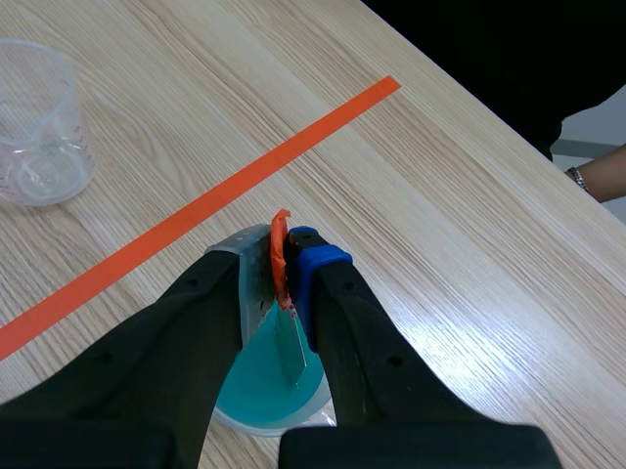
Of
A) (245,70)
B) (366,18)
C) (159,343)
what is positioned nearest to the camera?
(159,343)

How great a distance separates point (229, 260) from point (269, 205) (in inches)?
9.40

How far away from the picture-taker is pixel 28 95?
304 mm

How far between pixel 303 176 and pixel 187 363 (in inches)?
11.19

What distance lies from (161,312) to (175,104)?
0.33 meters

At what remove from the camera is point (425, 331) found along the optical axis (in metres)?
0.31

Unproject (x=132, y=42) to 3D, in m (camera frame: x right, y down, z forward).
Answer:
(-0.187, -0.191, 0.380)

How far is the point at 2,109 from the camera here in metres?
0.32

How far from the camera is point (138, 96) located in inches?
14.01

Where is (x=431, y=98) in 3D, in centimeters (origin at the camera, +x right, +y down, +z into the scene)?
(12.4, -14.8, 41.9)

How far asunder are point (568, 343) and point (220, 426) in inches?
11.74

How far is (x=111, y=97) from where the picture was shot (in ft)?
1.15

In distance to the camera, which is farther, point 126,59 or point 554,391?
point 126,59

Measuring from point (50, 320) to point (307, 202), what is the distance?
0.702 ft

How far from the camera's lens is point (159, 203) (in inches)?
12.48

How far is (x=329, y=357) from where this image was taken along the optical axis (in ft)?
0.30

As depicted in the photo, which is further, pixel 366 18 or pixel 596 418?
pixel 366 18

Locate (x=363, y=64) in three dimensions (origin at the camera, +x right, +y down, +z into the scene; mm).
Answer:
(49, -185, 421)

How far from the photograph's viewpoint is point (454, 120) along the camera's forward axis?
412 mm

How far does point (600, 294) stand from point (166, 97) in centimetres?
45.2

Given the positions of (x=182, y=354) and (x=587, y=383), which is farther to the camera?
(x=587, y=383)

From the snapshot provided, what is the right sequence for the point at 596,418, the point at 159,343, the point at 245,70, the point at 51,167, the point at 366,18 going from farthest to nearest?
1. the point at 366,18
2. the point at 245,70
3. the point at 596,418
4. the point at 51,167
5. the point at 159,343

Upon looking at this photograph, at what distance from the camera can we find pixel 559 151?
51.72 inches
